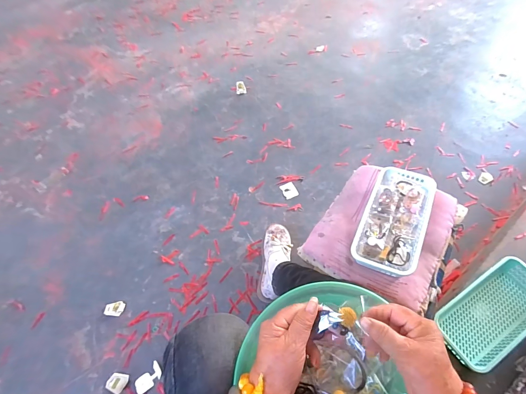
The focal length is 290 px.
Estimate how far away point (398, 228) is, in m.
0.623
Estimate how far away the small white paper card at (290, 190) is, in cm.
106.2
